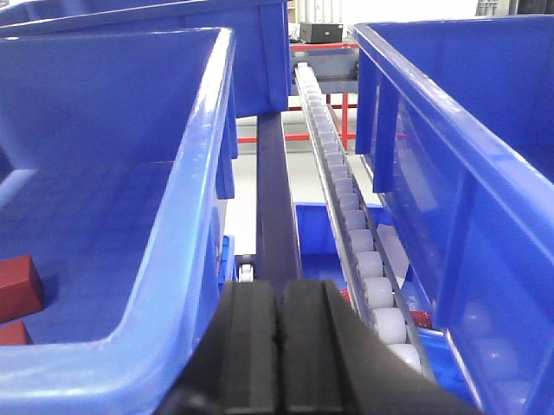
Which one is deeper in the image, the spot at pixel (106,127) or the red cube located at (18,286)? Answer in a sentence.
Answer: For the red cube located at (18,286) versus the spot at pixel (106,127), the deeper object is the spot at pixel (106,127).
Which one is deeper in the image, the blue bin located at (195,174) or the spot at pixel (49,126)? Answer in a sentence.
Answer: For the spot at pixel (49,126) versus the blue bin located at (195,174), the deeper object is the spot at pixel (49,126).
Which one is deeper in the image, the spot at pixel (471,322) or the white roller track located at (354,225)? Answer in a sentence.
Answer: For the white roller track located at (354,225) versus the spot at pixel (471,322), the deeper object is the white roller track located at (354,225).
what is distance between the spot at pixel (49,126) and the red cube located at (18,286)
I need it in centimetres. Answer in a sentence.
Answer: The spot at pixel (49,126) and the red cube located at (18,286) are 27.5 cm apart.
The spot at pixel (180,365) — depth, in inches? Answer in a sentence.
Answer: Measured from the camera, the spot at pixel (180,365) is 4.6 in away.
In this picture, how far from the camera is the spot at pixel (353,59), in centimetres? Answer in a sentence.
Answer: From where the picture was taken, the spot at pixel (353,59) is about 100.7 cm away.
